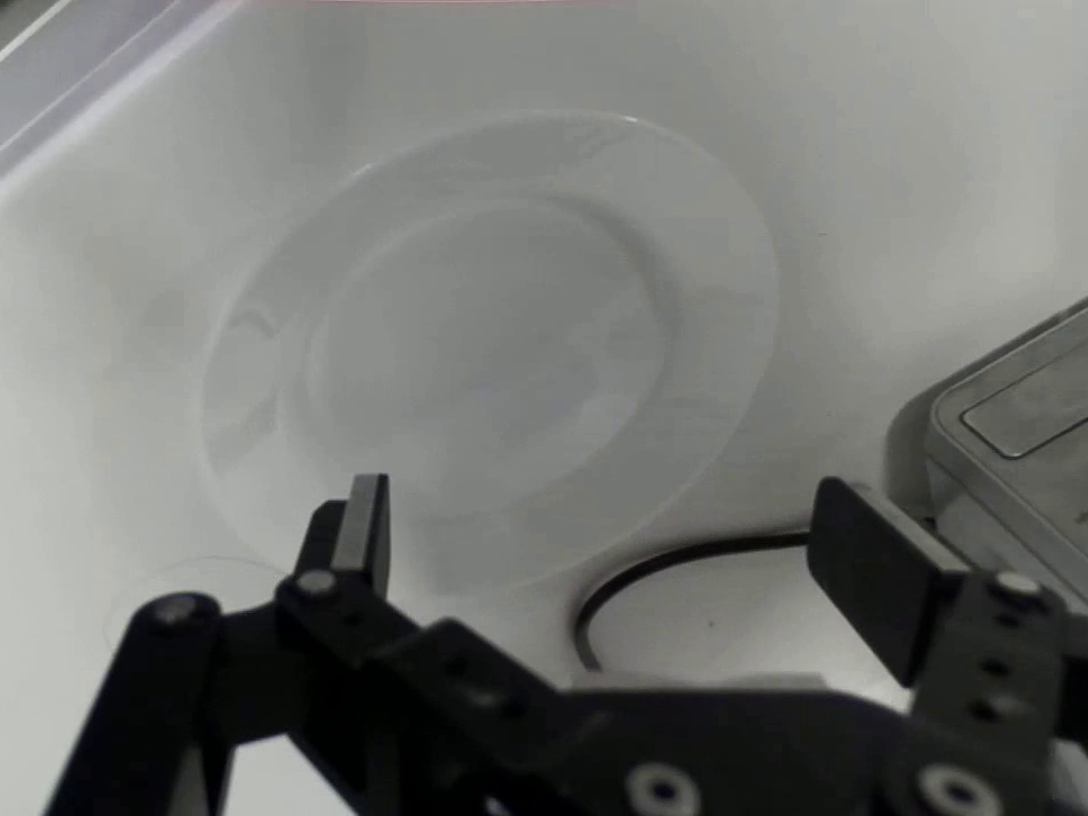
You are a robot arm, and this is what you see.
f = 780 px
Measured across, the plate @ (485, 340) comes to 0.199 meters.
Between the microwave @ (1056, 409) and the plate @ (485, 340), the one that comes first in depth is the plate.
